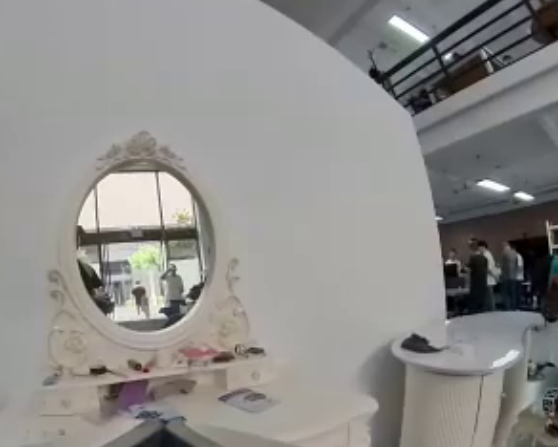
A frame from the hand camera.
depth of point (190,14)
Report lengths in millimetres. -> About 1186 mm.
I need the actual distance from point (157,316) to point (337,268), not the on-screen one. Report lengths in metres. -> About 0.762 m.
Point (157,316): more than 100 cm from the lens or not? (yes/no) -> No.
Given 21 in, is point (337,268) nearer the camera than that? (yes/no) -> No.
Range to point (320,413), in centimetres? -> About 63.8 cm.
